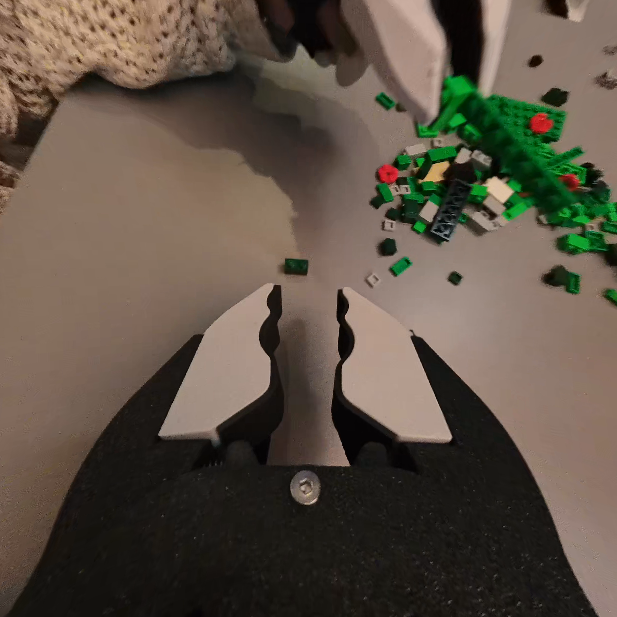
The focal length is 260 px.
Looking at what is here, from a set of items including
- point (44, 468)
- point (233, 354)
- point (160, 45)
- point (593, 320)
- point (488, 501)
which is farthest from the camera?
point (593, 320)

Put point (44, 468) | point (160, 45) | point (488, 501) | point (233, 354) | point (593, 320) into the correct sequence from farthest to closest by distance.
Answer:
point (593, 320) → point (160, 45) → point (44, 468) → point (233, 354) → point (488, 501)

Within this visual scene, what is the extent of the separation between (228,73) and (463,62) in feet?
0.65

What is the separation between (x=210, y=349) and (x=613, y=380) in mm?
271

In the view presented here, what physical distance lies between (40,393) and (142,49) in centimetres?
22.9

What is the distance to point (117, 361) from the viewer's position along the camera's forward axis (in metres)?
0.16

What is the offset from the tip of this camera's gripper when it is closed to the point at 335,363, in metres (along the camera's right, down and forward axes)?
(0.017, 0.046, 0.029)

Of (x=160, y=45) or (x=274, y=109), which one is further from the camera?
(x=274, y=109)

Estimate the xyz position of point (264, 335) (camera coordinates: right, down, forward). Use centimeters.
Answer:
(-1.6, 1.0, 9.5)

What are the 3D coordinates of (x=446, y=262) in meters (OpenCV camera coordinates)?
(0.105, -0.035, 0.196)

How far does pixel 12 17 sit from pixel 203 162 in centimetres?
15.4

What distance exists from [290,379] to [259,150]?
0.18 meters

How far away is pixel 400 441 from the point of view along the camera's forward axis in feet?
0.20

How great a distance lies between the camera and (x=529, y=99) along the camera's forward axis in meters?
0.24

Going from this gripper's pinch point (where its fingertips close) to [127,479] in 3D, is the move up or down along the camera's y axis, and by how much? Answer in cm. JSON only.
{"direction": "down", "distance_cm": 4.5}

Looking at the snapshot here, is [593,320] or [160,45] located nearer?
[160,45]

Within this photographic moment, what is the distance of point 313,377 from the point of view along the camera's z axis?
16.9 cm

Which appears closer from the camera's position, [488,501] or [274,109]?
[488,501]

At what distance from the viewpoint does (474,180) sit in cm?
20.3

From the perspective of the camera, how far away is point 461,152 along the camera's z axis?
0.692 ft

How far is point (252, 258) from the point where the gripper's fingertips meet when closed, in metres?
0.06

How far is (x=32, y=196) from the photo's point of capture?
7.19 inches

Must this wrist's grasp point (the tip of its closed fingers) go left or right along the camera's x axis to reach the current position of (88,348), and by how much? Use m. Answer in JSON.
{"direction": "left", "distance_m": 0.138}

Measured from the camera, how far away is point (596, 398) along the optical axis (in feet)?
0.59

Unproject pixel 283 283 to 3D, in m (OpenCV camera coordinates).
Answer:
(-0.017, -0.017, 0.183)

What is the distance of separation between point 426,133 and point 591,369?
0.22 meters

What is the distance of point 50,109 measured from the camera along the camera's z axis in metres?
0.22
